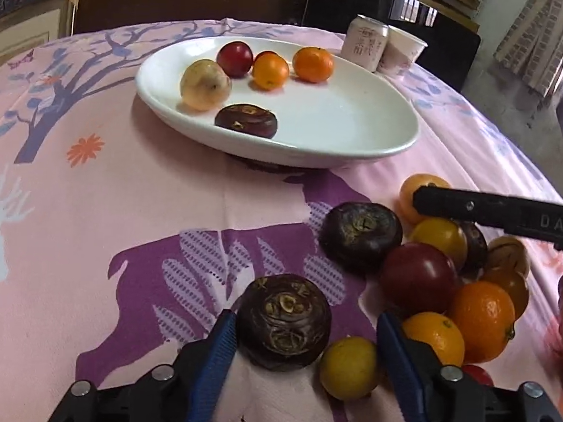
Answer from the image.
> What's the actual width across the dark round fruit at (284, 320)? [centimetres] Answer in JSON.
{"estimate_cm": 4}
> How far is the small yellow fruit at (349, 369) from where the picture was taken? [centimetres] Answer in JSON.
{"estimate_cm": 11}
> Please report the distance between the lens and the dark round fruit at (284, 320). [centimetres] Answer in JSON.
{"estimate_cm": 11}
